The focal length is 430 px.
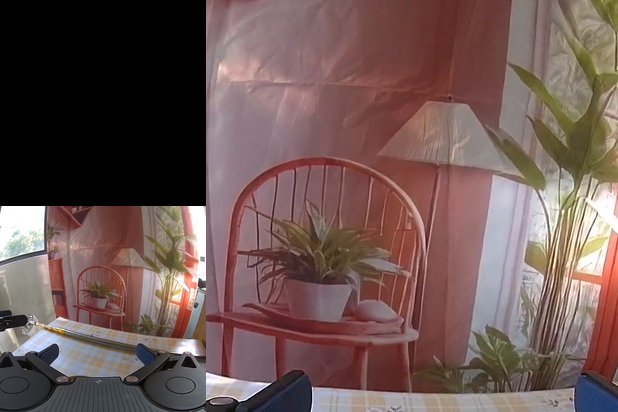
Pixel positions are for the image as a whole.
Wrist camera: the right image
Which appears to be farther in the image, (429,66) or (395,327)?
(395,327)

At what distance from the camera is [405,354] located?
889mm

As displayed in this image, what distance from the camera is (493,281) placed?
2.860 feet

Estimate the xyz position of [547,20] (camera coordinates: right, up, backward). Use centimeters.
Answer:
(26.4, 38.3, -79.3)

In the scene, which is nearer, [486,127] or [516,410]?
[516,410]

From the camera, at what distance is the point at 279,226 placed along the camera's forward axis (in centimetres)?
83.1

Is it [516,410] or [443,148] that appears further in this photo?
[443,148]

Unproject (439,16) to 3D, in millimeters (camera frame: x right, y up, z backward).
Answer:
(49, 368, -783)

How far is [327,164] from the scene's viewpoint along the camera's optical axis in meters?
0.817

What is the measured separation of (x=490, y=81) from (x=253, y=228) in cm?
54.3

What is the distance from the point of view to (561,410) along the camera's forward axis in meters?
0.561

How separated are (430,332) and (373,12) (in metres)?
0.661

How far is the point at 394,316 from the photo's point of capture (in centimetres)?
87.6

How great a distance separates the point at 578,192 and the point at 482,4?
0.425 meters

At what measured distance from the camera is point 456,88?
2.641 feet

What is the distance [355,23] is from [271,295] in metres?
0.565

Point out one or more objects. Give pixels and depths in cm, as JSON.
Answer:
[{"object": "printed backdrop", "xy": [391, 171], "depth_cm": 82.6}]

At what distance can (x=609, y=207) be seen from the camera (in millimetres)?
852
